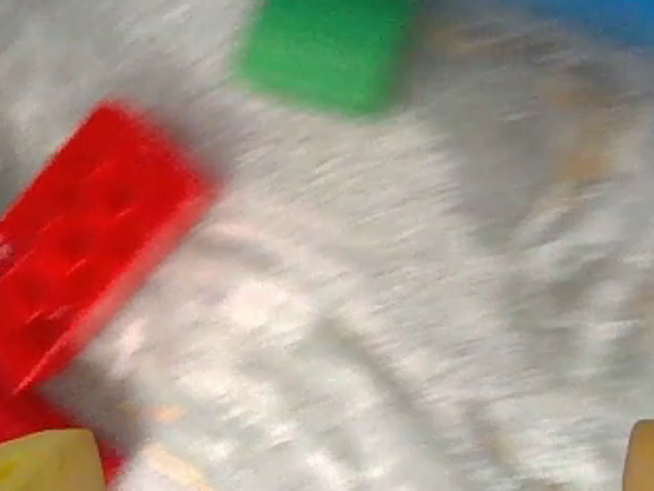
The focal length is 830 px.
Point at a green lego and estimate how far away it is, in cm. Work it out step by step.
Location: (325, 47)
Edges: (258, 13), (403, 52)
Size in pixels = sqrt((403 - 258)**2 + (52 - 13)**2) = 150 px
Actual size ~ 3.3 cm
Depth = focal length * actual size / size in pixels = 830 * 3.3 / 150 = 18.3 cm
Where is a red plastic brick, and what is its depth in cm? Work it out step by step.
Location: (114, 201)
Edges: (16, 202), (125, 296)
Size in pixels = sqrt((125 - 16)**2 + (296 - 202)**2) = 144 px
Actual size ~ 3.3 cm
Depth = focal length * actual size / size in pixels = 830 * 3.3 / 144 = 19.0 cm
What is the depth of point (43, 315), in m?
0.190
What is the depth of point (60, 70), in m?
0.216
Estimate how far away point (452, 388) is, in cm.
19.8
